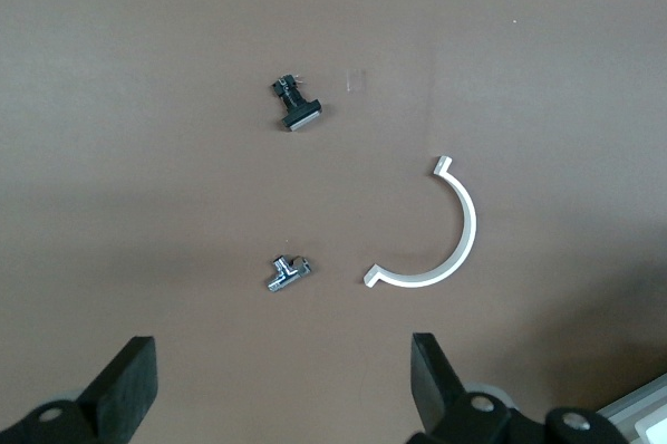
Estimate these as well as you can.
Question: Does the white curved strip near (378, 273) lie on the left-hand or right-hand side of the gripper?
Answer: right

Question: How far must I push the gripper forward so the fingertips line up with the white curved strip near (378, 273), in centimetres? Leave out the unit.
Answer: 38.7

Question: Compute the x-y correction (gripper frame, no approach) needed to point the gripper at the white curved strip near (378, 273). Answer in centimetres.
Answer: right by 9.4 and down by 9.1

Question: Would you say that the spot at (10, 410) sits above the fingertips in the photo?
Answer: no

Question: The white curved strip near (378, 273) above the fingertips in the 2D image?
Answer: yes

